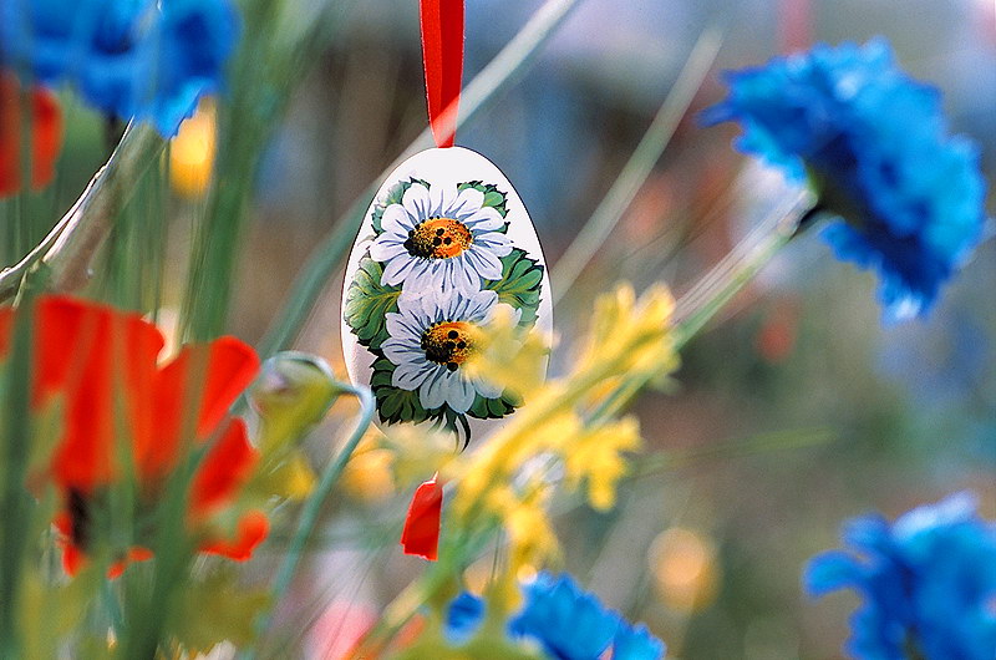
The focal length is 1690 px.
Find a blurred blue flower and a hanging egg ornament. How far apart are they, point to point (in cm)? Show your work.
Blurred blue flower: at (560, 623), depth ≈ 32.6 cm
Hanging egg ornament: at (440, 289), depth ≈ 32.9 cm
Offset in the image plane ≈ 6.9 cm
Depth offset = 32.9 - 32.6 = 0.3 cm
Distance = sqrt(offset in the image plane^2 + depth offset^2) = sqrt(6.9^2 + 0.3^2) = 6.9 cm
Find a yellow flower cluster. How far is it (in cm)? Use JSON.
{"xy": [560, 425], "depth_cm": 31.8}
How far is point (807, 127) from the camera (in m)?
0.394
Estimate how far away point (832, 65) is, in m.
0.398
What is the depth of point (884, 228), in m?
0.406
